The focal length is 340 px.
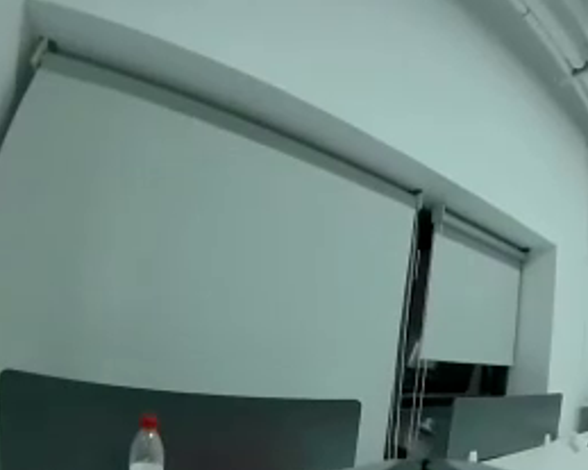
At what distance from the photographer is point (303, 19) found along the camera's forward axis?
1021mm

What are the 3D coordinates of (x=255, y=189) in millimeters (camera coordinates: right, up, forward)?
(-114, 133, 1042)

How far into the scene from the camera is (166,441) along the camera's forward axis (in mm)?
659

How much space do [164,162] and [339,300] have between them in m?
0.65

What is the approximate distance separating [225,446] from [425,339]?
873mm

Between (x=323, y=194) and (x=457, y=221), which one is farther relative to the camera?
(x=457, y=221)

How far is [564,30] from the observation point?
4.188ft

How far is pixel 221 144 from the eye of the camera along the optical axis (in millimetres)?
1027

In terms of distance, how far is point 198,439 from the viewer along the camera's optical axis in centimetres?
68.1

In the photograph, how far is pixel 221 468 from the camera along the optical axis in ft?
2.23

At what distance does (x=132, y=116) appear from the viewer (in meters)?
0.95

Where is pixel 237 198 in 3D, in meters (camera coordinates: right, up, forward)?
(-0.162, 0.103, 1.017)

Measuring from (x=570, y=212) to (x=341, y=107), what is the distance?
1544 millimetres

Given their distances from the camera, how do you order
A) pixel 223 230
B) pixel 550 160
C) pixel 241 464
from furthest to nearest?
pixel 550 160, pixel 223 230, pixel 241 464

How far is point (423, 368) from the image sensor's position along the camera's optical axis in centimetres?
124.2

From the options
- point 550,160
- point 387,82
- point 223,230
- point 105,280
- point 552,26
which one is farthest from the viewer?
point 550,160

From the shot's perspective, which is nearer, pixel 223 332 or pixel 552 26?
pixel 223 332

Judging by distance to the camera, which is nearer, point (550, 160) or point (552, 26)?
point (552, 26)

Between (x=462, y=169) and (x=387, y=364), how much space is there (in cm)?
79.1

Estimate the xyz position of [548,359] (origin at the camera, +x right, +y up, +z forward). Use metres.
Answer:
(1.195, -0.596, 1.246)

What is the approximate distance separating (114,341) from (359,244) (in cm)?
76.9

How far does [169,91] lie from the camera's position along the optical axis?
0.99 meters

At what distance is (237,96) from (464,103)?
0.90 metres
